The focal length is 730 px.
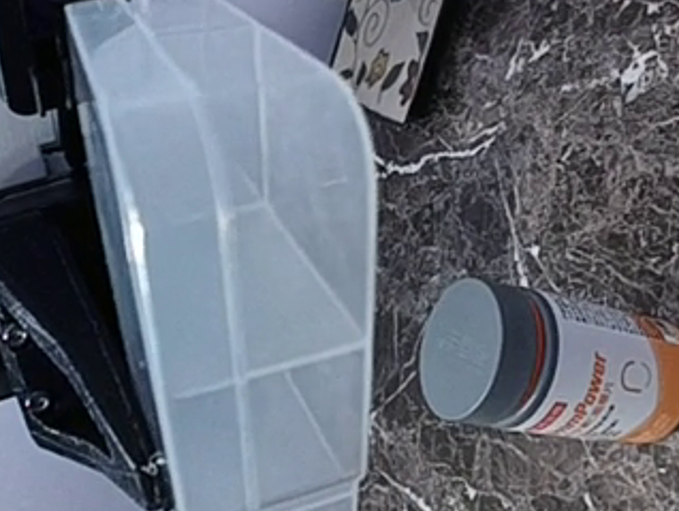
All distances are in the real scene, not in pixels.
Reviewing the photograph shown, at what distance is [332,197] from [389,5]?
1.994ft

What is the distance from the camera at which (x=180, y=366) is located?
6.6cm

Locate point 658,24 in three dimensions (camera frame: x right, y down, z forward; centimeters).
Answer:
(16.2, -11.3, 33.2)

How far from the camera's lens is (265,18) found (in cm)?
71.9

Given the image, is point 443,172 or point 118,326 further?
point 443,172

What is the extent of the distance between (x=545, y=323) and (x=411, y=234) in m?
0.291

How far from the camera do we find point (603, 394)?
25.3 cm

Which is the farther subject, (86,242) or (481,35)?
(481,35)

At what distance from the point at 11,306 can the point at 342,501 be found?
0.110 meters

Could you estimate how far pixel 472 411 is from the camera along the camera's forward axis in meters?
0.240

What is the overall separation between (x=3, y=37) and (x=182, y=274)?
116 millimetres

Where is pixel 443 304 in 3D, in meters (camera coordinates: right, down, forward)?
(0.039, 0.018, 0.270)

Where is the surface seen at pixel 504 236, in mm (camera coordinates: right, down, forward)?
(98, -11, 428)

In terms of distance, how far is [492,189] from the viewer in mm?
448

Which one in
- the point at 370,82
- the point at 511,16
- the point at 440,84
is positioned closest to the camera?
the point at 511,16

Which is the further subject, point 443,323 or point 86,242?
point 443,323

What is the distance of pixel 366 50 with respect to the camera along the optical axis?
65.8cm

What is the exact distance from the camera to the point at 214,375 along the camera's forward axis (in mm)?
67

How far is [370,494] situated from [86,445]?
371 millimetres

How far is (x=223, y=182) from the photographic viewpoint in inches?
2.36

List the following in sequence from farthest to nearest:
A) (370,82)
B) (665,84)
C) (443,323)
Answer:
1. (370,82)
2. (665,84)
3. (443,323)

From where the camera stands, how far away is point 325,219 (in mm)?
64

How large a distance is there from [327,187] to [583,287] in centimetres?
31.9
